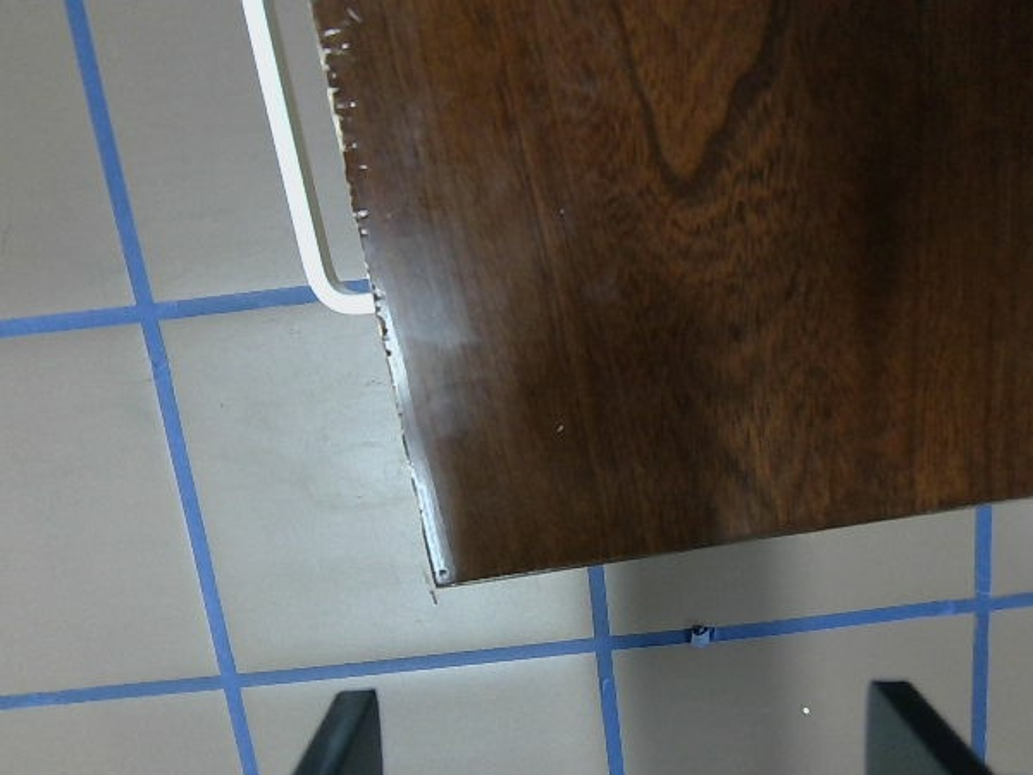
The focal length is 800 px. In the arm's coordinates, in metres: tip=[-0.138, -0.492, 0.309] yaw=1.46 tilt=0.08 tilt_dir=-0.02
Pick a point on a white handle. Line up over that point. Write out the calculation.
White handle: at (331, 291)
Where the gripper would land: (592, 530)
Gap right in the image ≈ -0.093 m
Gap up in the image ≈ 0.077 m
Image right, in the arm's axes = (cos(yaw), sin(yaw)) = (cos(1.46), sin(1.46)) = (0.111, 0.994)
Image up, in the arm's axes = (-sin(yaw), cos(yaw)) = (-0.994, 0.111)
Move = gap right · image right + gap up · image up = -0.093 · (0.111, 0.994) + 0.077 · (-0.994, 0.111) = (-0.087, -0.084) m
Goal = tip + move = (-0.138, -0.492) + (-0.087, -0.084) = (-0.225, -0.576) m
Length of the move = √((-0.087)² + (-0.084)²) = 0.121 m
Lined up before moving (within 0.02 m)? 0.121 ≥ 0.02, so no
